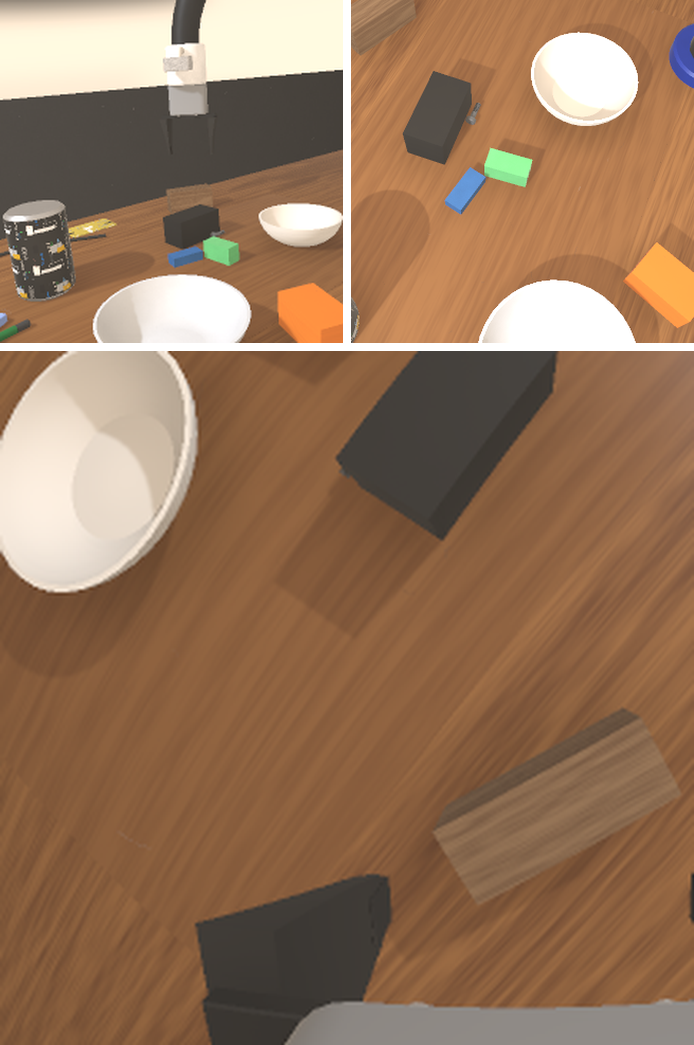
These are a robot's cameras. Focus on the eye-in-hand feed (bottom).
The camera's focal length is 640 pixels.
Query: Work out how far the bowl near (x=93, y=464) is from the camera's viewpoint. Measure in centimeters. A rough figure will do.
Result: 30 cm
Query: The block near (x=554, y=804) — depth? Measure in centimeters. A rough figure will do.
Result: 21 cm
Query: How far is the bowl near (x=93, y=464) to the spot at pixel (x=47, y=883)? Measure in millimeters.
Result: 220 mm
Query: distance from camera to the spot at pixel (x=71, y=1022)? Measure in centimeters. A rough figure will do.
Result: 34 cm
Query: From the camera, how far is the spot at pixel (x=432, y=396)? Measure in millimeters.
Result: 216 mm
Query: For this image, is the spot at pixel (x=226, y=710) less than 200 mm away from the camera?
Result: no
